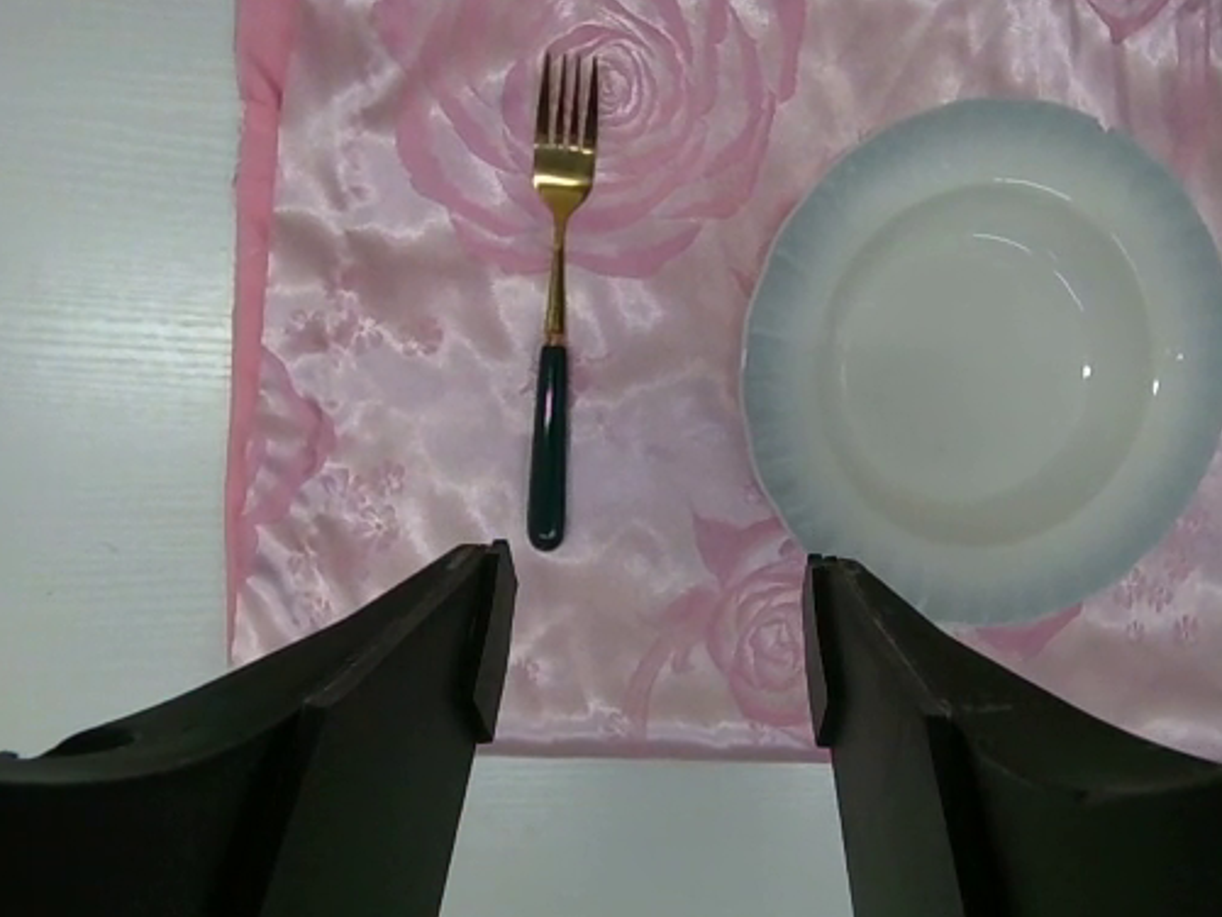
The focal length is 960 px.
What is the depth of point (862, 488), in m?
0.40
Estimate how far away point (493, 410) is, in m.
0.38
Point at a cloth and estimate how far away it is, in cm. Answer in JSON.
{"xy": [769, 15], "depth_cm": 37.3}
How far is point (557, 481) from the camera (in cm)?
38.6
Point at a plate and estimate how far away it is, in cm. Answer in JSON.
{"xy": [991, 323], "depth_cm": 41.0}
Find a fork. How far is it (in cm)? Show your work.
Pixel: (569, 132)
Endpoints: (543, 550), (570, 58)
Span in the image = √((570 − 543)² + (550 − 58)²) = 493 px
Physical span ≈ 19.2 cm
Distance = focal length × physical span ÷ span in the image = 960 × 19.2 ÷ 493 = 37.4 cm
